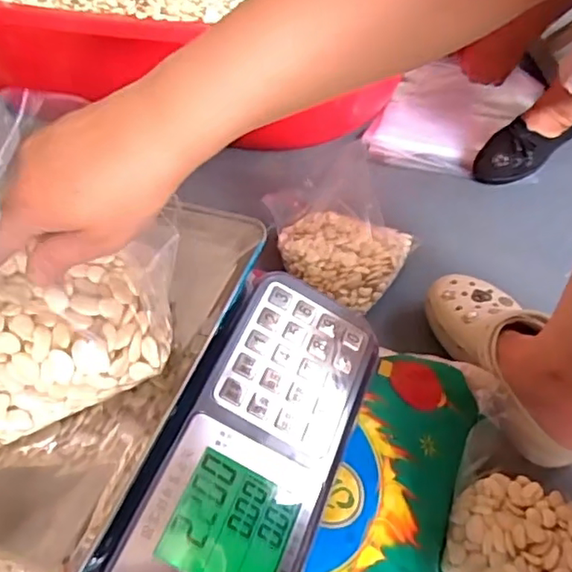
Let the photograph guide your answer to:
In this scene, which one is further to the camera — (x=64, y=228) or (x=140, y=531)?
(x=140, y=531)

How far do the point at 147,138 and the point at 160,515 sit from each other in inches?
9.93

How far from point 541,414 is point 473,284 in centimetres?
19.9

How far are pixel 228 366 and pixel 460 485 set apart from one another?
0.254 metres

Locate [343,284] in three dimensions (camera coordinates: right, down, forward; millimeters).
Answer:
(73, -1, 764)

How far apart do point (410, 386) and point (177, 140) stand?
365 mm

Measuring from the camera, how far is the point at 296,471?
0.454 meters

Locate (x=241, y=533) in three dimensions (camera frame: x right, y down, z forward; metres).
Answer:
(-0.032, 0.178, 0.417)

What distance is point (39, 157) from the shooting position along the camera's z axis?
0.305 m

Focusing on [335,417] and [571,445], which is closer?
[335,417]

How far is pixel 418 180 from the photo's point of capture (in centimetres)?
99.2

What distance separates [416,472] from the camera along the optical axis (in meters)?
0.522

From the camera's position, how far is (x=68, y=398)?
0.388 meters

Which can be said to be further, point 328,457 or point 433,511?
point 433,511

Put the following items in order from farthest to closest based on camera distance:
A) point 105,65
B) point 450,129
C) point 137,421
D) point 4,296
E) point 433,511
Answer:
point 450,129
point 105,65
point 433,511
point 137,421
point 4,296

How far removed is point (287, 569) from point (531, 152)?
0.787m

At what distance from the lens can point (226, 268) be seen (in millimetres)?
517

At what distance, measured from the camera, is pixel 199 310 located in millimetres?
502

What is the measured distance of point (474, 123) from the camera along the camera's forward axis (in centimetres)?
109.5

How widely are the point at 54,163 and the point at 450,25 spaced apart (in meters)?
0.208

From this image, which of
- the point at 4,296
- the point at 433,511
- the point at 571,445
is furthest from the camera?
the point at 571,445

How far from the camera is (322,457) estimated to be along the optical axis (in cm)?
46.4

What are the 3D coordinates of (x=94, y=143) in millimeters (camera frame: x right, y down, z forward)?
(-93, -69, 295)
